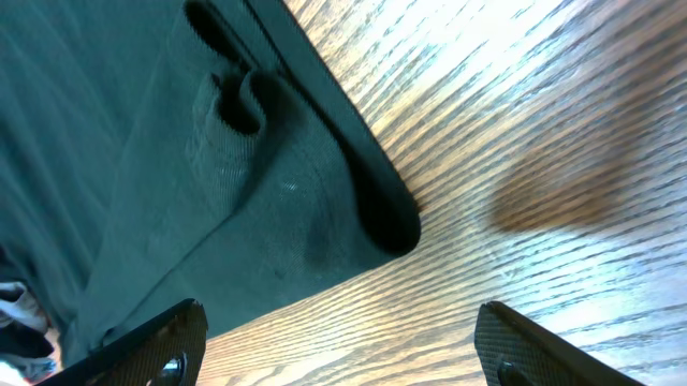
Is the dark fabric at 175,85 to the gripper's left or to its right? Answer: left
The dark fabric at 175,85: how far in front of the fingers, along the direction the hand points? Answer: roughly 85 mm
